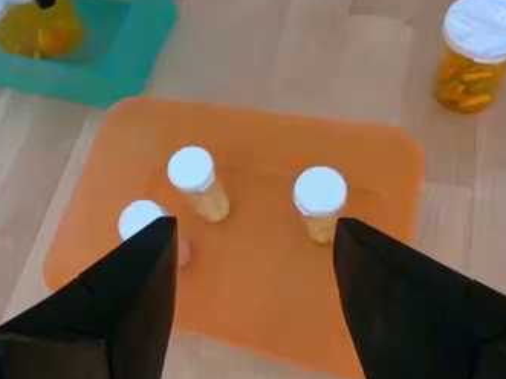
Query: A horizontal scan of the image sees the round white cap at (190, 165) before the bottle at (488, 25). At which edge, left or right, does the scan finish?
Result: right
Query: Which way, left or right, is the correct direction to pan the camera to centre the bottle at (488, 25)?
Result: right
